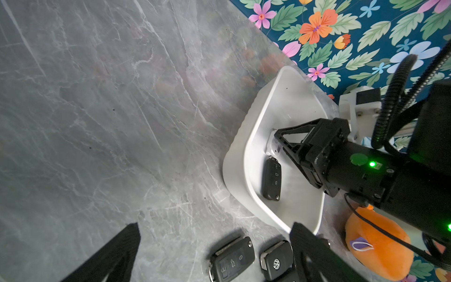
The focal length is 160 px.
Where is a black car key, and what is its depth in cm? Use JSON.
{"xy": [271, 181], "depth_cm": 25.8}
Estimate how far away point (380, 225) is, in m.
0.328
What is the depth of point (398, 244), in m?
0.302
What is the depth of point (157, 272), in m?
0.164
